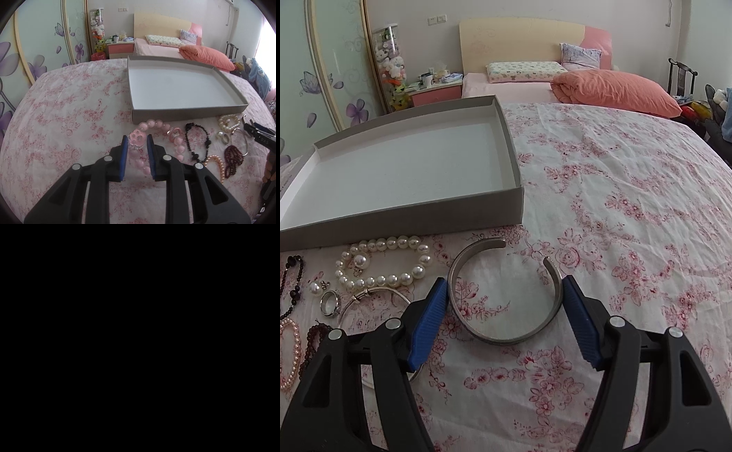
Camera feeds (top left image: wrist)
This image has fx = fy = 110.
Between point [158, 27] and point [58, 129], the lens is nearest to point [58, 129].
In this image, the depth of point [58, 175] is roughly 10.1 cm.
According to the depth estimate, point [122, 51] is 161.8 cm from the camera.
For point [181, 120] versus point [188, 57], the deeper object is point [188, 57].
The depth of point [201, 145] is 14.4 cm.
